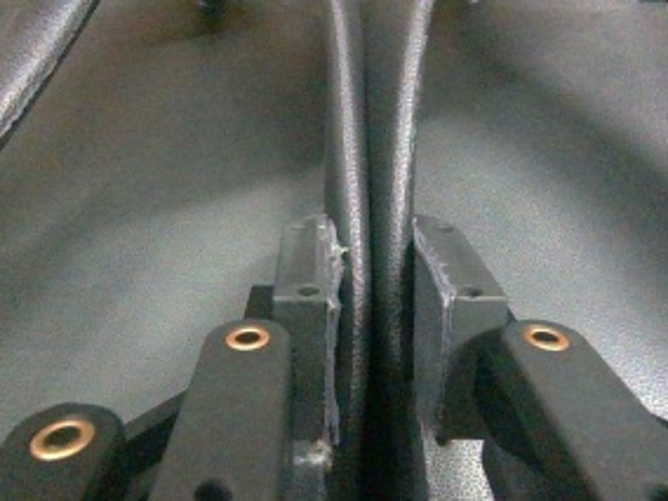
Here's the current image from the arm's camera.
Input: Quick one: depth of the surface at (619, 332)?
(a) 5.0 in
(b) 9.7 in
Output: a
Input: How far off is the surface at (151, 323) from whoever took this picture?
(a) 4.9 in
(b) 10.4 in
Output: a
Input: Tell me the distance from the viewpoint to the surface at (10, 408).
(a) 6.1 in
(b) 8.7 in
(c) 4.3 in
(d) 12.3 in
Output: c
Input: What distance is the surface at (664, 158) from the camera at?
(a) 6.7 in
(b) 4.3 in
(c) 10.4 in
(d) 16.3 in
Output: a
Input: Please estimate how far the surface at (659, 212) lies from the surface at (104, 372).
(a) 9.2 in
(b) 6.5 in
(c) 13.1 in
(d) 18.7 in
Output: b
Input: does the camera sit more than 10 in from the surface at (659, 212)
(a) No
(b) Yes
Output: a
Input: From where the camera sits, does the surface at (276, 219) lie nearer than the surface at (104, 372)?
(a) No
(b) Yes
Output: a
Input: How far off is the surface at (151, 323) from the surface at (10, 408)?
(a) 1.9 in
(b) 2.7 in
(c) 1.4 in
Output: c
